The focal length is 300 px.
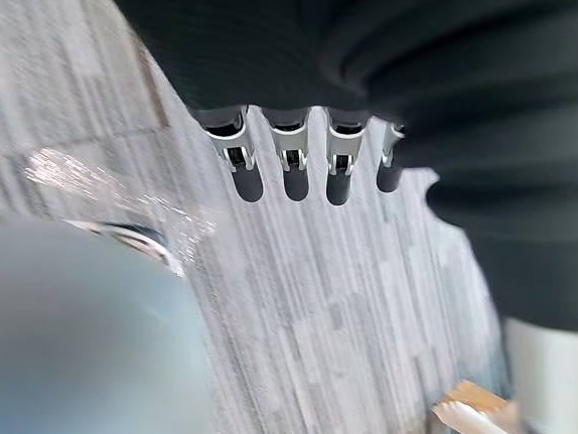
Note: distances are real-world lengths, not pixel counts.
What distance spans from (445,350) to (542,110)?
0.953m

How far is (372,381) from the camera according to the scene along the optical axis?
73.3 centimetres

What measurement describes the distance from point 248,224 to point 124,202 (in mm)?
209

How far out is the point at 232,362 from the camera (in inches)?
23.59

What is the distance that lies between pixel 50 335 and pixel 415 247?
774 millimetres

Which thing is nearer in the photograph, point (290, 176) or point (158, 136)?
point (290, 176)

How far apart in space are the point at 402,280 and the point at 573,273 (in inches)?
29.23

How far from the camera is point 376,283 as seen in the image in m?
0.720

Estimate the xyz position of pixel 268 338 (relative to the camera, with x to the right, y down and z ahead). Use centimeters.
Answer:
(-4.2, 25.4, 62.6)

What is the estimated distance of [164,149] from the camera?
1.764 feet

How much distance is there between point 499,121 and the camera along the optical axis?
50 mm

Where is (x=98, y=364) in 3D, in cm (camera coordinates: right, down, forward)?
(-5.9, 4.5, 9.6)

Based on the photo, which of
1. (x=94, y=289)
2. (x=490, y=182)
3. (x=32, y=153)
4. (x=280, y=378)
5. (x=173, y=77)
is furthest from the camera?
(x=280, y=378)

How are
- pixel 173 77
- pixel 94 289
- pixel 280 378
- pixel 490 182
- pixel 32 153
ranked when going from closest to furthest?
pixel 490 182 → pixel 173 77 → pixel 94 289 → pixel 32 153 → pixel 280 378

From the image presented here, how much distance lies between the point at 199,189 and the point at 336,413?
0.599m

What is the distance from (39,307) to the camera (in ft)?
0.321

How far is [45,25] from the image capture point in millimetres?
473

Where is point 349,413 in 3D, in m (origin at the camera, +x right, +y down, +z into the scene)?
(0.148, 0.478, 0.714)

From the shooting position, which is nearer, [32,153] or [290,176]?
[290,176]

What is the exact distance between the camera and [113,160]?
1.681 ft

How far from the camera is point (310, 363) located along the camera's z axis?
665 millimetres

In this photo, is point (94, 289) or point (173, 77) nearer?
point (173, 77)

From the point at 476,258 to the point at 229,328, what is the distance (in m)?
0.585
